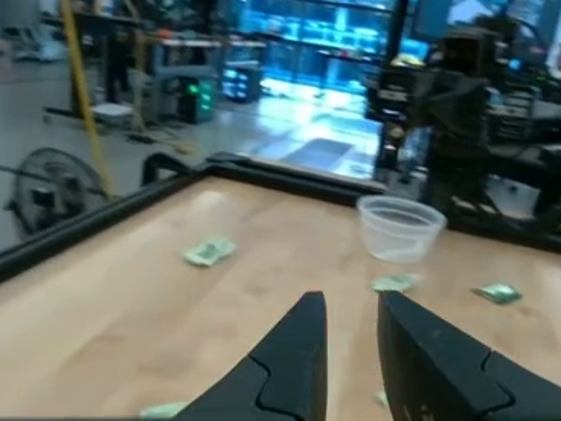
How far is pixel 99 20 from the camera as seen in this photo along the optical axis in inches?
169.99

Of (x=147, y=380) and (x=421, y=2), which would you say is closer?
(x=147, y=380)

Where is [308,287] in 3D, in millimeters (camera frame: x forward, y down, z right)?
(496, 78, 29)

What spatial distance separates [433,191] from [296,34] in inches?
177.99

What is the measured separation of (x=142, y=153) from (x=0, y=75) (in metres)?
2.683

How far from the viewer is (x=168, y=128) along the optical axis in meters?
4.687

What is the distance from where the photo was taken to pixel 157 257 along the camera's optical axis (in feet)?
1.693

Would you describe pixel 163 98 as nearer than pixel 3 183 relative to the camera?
No

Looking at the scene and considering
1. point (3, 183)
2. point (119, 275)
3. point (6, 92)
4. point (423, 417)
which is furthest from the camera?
point (6, 92)

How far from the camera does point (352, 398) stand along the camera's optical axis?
347 millimetres

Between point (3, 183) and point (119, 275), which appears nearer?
point (119, 275)

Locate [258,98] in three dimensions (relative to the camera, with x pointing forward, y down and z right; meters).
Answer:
(5.191, -1.165, -0.225)

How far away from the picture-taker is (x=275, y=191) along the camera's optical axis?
0.772 metres

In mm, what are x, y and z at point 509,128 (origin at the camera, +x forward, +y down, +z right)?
(538, -91, 255)

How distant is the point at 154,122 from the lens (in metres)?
4.792

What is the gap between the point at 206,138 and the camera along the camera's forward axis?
14.087ft

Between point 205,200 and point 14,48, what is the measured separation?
5.822m

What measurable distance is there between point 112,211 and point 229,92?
4746 millimetres

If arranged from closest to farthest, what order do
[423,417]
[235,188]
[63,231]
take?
[423,417], [63,231], [235,188]

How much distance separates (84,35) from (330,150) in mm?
2331

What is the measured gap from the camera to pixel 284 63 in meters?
5.019

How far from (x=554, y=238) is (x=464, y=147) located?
7.29 inches

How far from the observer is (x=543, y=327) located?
18.73 inches
